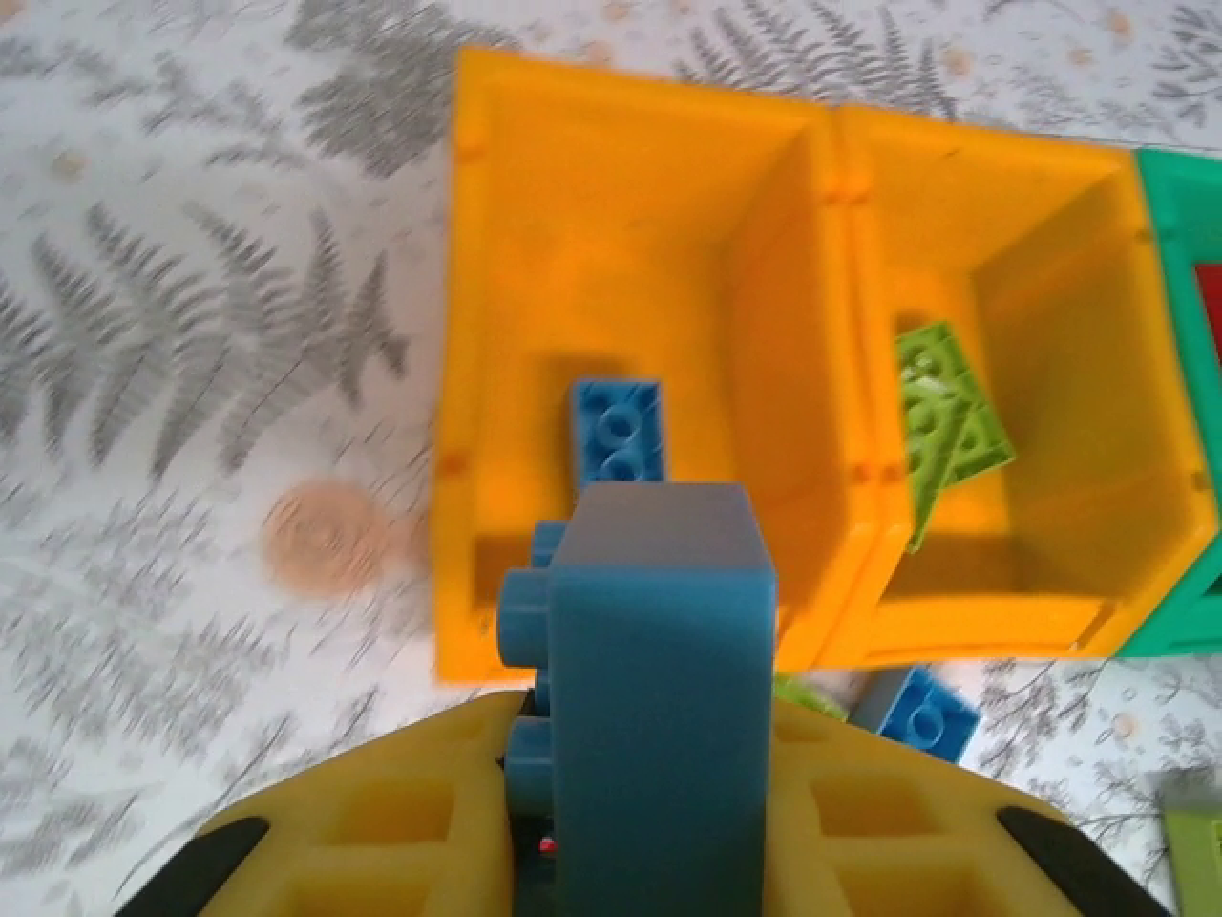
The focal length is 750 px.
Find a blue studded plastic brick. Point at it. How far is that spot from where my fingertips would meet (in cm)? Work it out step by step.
Where the fingertips would meet: at (631, 732), depth ≈ 9.4 cm
Blue studded plastic brick: at (909, 707), depth ≈ 25.8 cm
Forward = object depth - fingertip depth = 25.8 - 9.4 = 16.4 cm
Right of the fingertips ≈ 10.0 cm
Down from the fingertips ≈ 5.2 cm
Total distance = √(forward² + right² + down²) = √(16.4² + 10.0² + 5.2²) = 19.9 cm
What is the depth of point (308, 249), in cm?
26.8
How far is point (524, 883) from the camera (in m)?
0.073
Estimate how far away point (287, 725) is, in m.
0.231
